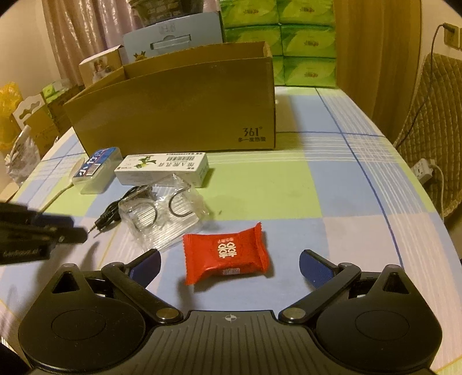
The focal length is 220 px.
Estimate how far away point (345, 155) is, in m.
0.27
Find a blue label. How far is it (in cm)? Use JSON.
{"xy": [100, 156], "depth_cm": 29.5}
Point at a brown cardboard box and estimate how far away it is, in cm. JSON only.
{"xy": [206, 98], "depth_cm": 24.4}
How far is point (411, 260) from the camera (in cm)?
14.7
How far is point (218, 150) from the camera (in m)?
0.30
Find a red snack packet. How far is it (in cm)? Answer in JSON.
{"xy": [234, 253], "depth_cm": 16.5}
